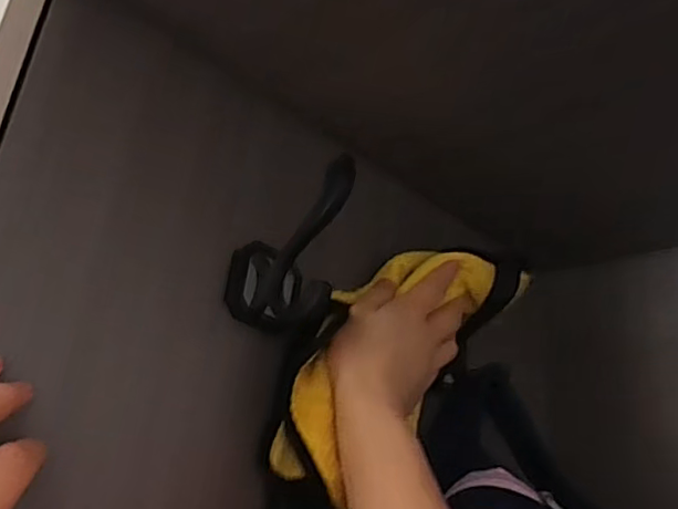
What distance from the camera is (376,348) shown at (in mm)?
415

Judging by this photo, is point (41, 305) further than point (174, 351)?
No

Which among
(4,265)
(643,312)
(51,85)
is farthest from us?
(643,312)

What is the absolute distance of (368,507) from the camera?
33.1cm

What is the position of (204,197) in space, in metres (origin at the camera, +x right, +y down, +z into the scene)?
(-0.088, -0.037, 0.417)

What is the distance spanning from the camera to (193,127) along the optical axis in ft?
1.351

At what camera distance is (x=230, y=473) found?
384 mm

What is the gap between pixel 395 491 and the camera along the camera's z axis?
0.329 m

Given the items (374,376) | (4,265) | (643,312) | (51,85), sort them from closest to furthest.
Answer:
(4,265), (51,85), (374,376), (643,312)

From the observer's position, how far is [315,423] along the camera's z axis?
0.391 meters

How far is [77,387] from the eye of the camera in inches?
13.06

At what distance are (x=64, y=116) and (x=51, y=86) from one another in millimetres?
18

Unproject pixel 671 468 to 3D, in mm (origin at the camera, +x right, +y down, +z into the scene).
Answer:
(302, 195, 607)

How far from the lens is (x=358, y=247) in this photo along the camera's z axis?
0.519 metres

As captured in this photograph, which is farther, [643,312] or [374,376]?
[643,312]

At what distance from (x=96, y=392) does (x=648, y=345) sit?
530 millimetres

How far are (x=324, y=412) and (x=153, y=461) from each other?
106 millimetres

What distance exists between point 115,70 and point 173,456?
0.229 m

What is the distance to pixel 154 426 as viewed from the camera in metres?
0.358

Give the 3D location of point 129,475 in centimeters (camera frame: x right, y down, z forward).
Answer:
(-11.3, 12.0, 34.3)

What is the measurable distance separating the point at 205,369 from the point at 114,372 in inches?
2.32

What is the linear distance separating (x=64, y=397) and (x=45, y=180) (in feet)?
0.385
